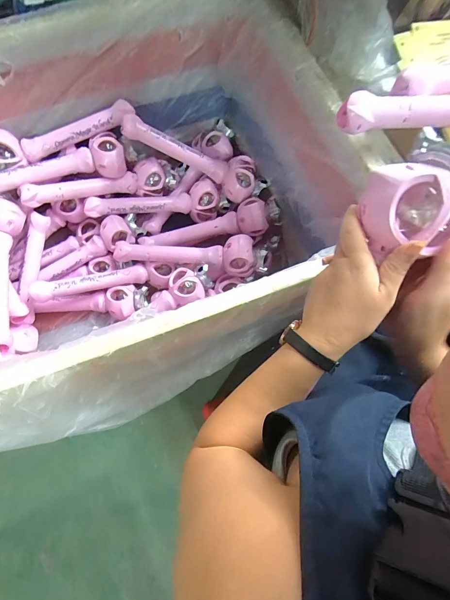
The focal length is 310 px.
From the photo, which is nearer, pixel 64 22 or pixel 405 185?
pixel 405 185

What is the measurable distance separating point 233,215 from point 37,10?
0.518 m

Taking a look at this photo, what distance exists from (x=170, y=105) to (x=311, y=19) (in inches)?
13.97

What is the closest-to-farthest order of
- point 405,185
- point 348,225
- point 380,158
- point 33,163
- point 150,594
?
point 405,185, point 348,225, point 380,158, point 33,163, point 150,594

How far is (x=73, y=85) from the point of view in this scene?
2.123ft

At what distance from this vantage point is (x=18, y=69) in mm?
585

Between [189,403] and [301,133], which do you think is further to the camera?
[189,403]

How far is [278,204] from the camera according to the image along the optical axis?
0.777m

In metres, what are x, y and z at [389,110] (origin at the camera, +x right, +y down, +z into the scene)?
(0.224, -0.257, 0.463)

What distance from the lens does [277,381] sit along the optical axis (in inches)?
12.14

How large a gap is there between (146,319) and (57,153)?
566 mm

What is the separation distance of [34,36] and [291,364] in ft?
2.339

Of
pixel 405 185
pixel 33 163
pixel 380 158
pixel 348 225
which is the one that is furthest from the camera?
pixel 33 163

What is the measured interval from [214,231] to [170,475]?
80.1 centimetres

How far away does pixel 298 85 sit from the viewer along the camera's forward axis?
58.3 centimetres

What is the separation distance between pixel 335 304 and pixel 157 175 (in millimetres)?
650

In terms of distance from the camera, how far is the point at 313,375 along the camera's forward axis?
30.1cm

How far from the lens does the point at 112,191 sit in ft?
2.509

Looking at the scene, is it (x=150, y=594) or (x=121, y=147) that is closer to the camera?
(x=121, y=147)

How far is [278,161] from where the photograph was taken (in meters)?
0.716

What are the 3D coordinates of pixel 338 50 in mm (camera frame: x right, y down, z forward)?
(179, -395, 540)

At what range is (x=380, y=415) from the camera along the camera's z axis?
22.2 centimetres

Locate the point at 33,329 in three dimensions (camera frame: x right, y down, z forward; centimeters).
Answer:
(-46.6, 7.5, 71.5)
